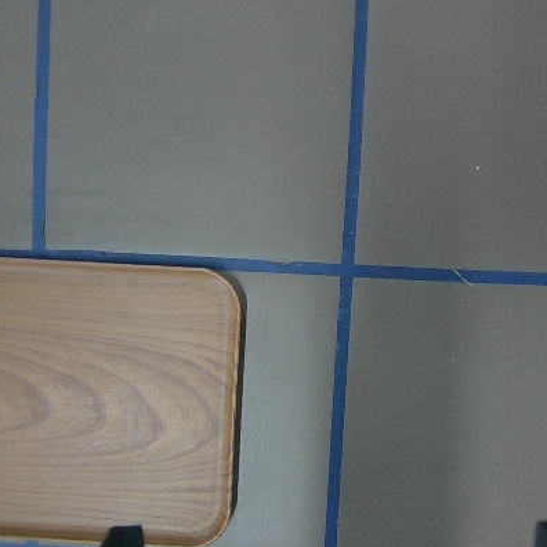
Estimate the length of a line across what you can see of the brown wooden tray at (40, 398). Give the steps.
Actual span: about 22.3 cm
Opposite edges: (32, 536), (46, 261)
Span in the image = sqrt((46 - 32)^2 + (536 - 261)^2) = 275 px
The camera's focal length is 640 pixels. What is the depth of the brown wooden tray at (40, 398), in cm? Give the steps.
Depth = focal length * actual span / span in the image = 640 * 22.3 / 275 = 51.9 cm
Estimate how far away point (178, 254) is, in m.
0.504
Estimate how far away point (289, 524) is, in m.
0.519
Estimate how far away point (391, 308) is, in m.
0.506
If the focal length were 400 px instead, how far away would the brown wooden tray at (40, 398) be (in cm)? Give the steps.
Depth = focal length * actual span / span in the image = 400 * 22.3 / 275 = 32.4 cm
